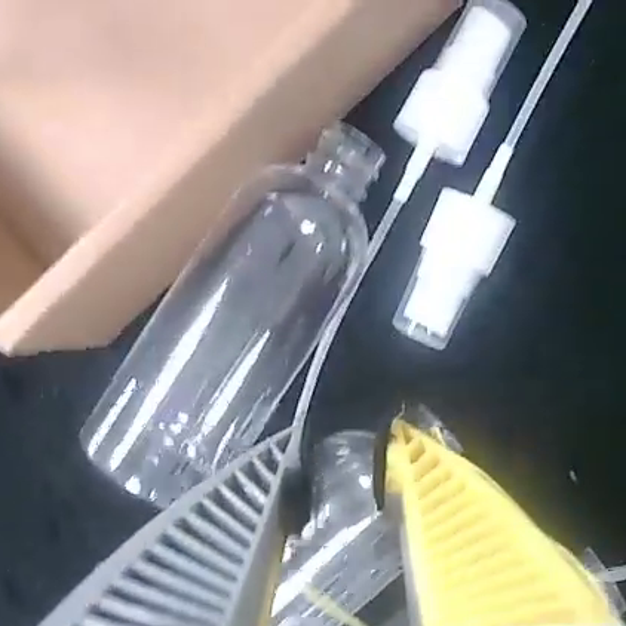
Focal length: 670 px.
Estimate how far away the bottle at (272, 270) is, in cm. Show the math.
True size: about 12.5 cm
Edge pixels: (132, 491), (360, 133)
Apparent size = sqrt((360 - 132)^2 + (491 - 133)^2) = 424 px
Distance from the camera = focal length * true size / apparent size = 670 * 12.5 / 424 = 19.8 cm
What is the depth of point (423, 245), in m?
0.210
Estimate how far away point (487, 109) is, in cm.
20.5
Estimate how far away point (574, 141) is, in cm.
20.9
